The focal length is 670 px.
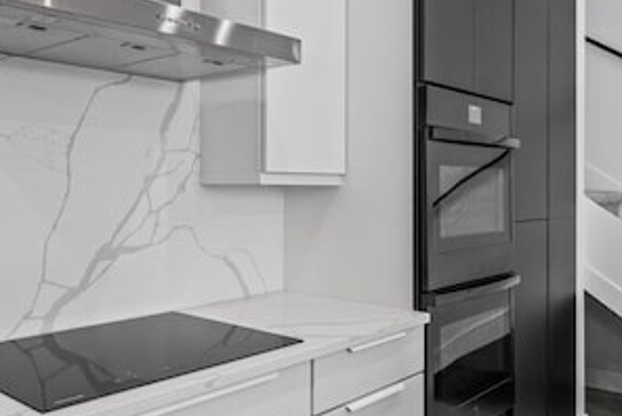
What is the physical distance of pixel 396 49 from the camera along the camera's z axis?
2227 millimetres

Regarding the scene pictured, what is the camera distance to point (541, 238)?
3.08 meters

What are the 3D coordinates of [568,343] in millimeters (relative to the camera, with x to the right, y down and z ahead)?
(1199, 644, 3391)

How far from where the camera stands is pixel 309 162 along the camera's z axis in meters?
2.22

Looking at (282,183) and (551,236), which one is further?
(551,236)

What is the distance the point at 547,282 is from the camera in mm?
3149

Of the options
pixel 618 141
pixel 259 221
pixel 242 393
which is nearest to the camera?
pixel 242 393

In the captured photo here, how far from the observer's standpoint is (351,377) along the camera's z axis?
1858 millimetres

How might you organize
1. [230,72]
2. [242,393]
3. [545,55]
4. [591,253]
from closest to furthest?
[242,393], [230,72], [545,55], [591,253]

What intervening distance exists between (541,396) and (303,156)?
64.4 inches

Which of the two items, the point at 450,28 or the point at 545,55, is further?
the point at 545,55

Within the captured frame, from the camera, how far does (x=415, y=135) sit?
218cm

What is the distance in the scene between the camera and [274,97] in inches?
82.4

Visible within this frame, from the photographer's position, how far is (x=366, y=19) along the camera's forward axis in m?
2.31

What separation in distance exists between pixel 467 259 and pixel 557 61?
1.30 meters

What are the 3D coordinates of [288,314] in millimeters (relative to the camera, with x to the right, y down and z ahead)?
(-78, 336, 2134)

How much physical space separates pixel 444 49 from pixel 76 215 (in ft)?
4.24

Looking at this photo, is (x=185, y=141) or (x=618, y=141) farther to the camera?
(x=618, y=141)

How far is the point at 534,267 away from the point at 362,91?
1.21 metres

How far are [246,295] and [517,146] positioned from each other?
3.96ft

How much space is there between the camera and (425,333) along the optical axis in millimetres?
2190

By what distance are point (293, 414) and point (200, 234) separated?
0.79 meters

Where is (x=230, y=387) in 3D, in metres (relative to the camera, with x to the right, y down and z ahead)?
(-0.18, 0.39, 1.46)
